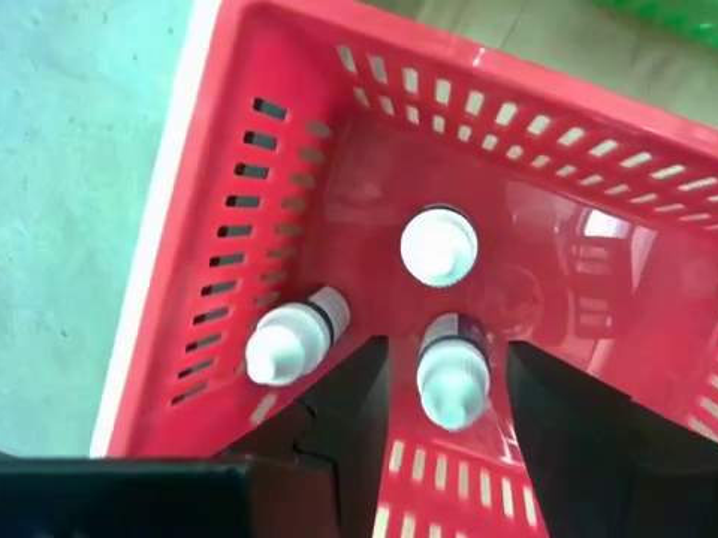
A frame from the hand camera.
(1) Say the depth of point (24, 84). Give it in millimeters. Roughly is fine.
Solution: 1056mm
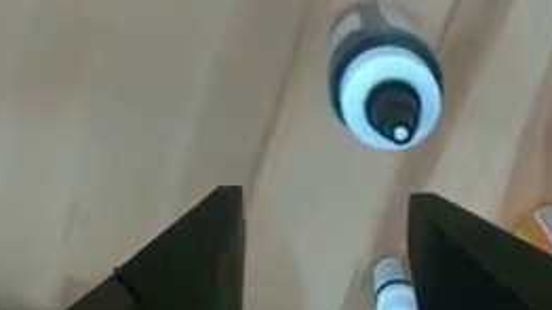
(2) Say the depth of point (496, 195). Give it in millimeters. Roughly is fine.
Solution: 294mm
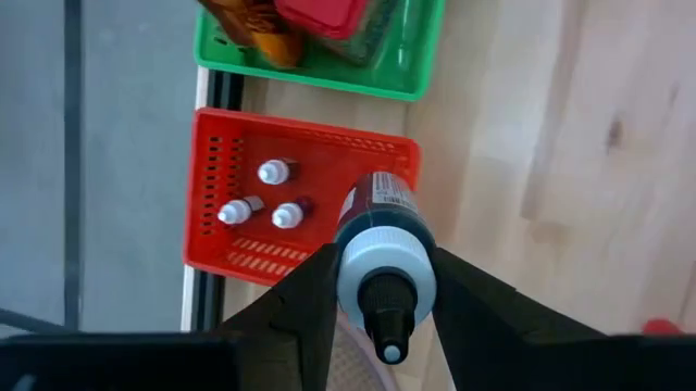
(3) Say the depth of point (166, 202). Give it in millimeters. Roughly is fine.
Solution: 1257mm
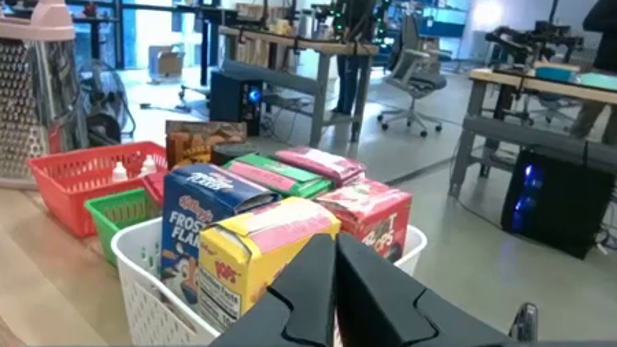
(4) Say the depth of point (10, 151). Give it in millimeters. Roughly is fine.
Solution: 531mm
